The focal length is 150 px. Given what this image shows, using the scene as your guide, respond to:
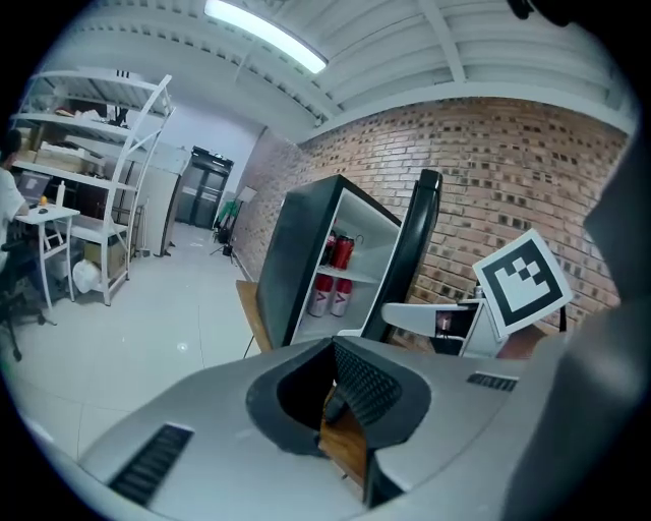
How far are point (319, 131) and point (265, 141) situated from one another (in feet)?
11.502

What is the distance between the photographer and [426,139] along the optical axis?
0.809 m

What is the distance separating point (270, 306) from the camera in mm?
437

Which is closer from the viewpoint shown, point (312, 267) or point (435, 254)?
point (312, 267)

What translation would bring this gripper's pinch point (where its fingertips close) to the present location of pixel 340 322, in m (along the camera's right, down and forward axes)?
(0.038, 0.221, 0.488)

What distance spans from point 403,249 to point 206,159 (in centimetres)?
594.3

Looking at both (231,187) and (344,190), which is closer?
(344,190)

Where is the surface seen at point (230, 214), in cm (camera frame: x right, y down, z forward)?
(-284.6, -118.5, 391.1)

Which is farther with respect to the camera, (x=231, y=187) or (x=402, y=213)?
(x=231, y=187)

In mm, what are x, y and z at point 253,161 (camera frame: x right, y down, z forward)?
(-2500, -3125, 4337)

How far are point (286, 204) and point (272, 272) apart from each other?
252mm

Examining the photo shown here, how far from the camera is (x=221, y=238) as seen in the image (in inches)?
154.65

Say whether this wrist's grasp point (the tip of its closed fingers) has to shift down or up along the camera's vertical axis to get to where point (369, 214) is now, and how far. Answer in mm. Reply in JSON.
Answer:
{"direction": "up", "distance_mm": 168}

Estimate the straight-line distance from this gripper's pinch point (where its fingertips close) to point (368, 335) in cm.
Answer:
10.5

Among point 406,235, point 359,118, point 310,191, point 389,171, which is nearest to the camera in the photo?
point 406,235

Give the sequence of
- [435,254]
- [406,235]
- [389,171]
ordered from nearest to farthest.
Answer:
[406,235]
[435,254]
[389,171]

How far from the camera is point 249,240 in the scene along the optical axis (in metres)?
2.848

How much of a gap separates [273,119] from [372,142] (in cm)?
162.7

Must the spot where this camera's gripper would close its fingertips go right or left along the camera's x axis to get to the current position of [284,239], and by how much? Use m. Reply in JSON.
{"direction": "left", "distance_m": 0.145}

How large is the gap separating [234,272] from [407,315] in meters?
3.179

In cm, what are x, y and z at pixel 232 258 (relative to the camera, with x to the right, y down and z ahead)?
(-230.5, 9.1, 331.2)

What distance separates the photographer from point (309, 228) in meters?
0.344

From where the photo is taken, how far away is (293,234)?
40.9 cm

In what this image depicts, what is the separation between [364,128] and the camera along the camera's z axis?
1.233 metres

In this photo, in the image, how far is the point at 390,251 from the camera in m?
0.605

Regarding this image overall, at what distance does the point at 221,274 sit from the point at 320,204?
2.779 m

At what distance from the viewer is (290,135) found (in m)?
2.027
